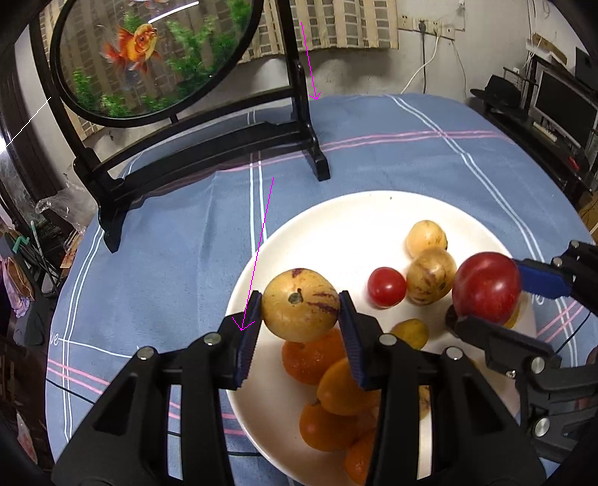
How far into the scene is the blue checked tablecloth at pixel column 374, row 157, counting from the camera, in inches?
11.5 inches.

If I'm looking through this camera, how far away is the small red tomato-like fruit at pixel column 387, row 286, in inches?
6.1 inches.

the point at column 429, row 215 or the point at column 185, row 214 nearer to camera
The point at column 429, row 215.

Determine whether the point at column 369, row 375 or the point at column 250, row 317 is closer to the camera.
The point at column 369, row 375.

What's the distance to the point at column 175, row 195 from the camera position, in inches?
12.3 inches.

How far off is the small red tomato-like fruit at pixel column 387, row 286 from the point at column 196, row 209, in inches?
9.7 inches.

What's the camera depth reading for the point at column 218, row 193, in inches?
11.6 inches.

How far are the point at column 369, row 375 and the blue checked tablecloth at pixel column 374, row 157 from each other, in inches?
11.4 inches.

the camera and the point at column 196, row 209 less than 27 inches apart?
Yes.

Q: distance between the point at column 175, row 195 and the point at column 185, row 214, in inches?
2.3 inches.

